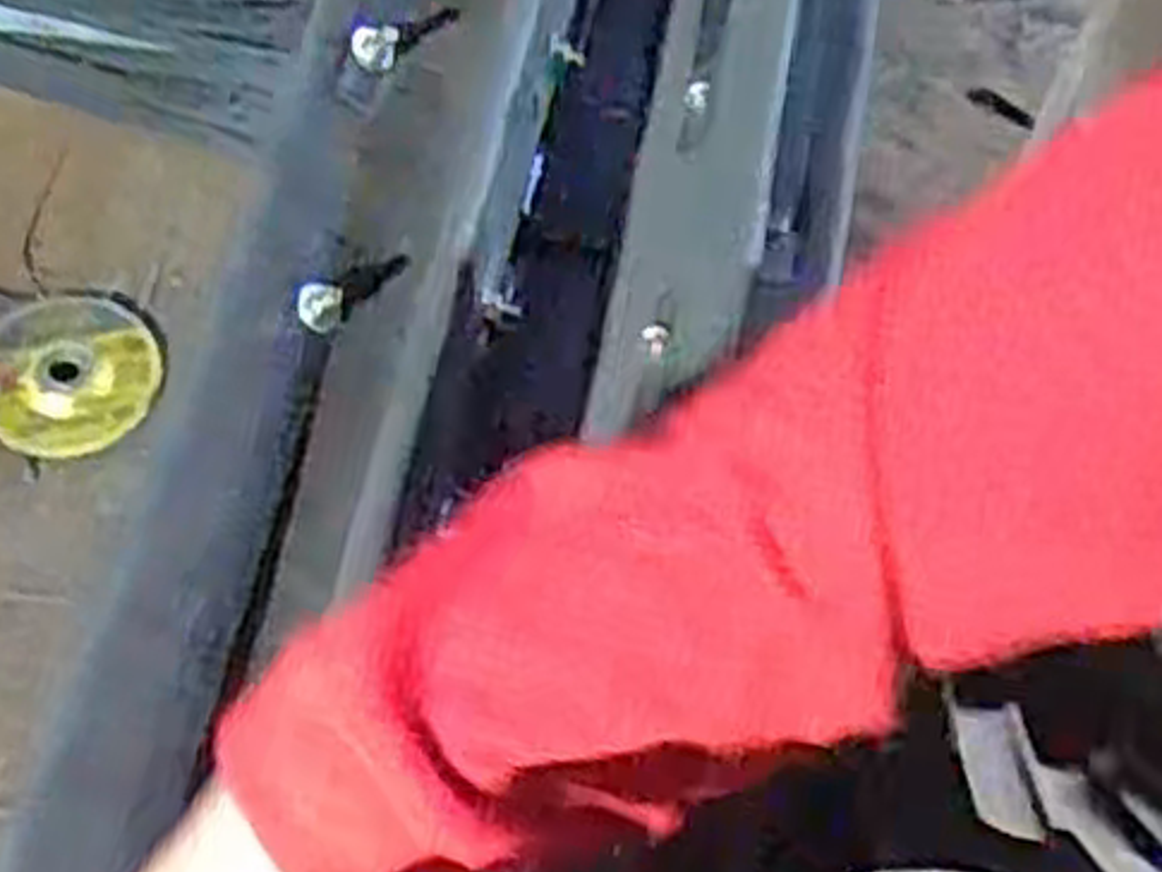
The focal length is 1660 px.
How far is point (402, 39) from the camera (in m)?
0.597
